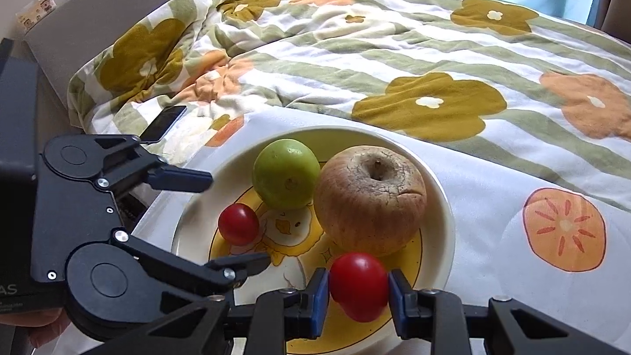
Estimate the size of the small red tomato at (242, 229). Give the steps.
True size ≈ 3.3 cm
Edges: (226, 207), (252, 243)
Apparent size = √((252 - 226)² + (243 - 207)²) = 44 px
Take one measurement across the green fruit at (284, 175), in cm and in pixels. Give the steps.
True size ≈ 5.4 cm
Edges: (274, 209), (295, 140)
Apparent size = √((295 - 274)² + (209 - 140)²) = 72 px
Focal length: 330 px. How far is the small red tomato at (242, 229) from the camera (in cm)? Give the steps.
Depth = focal length × true size / apparent size = 330 × 3.3 / 44 = 24.8 cm
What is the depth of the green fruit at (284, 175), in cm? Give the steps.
Depth = focal length × true size / apparent size = 330 × 5.4 / 72 = 24.8 cm
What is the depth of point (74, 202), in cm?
11.9
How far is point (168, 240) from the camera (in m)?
0.257
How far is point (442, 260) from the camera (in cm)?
18.7
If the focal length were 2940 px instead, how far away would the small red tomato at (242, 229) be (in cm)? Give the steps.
Depth = focal length × true size / apparent size = 2940 × 3.3 / 44 = 220.5 cm
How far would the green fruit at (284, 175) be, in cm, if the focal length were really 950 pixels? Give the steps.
Depth = focal length × true size / apparent size = 950 × 5.4 / 72 = 71.2 cm
